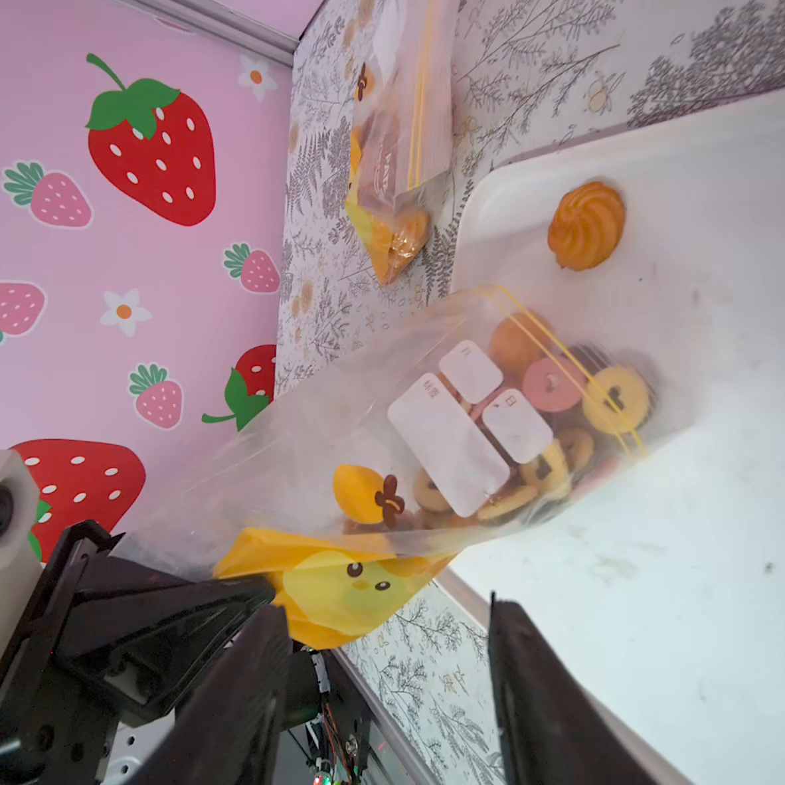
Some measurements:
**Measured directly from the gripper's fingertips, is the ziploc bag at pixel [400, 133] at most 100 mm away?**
no

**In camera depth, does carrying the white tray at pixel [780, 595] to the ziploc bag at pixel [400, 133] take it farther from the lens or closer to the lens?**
farther

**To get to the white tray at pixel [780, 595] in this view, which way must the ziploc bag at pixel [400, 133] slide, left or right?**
right

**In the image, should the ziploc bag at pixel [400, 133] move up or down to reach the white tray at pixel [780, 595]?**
down

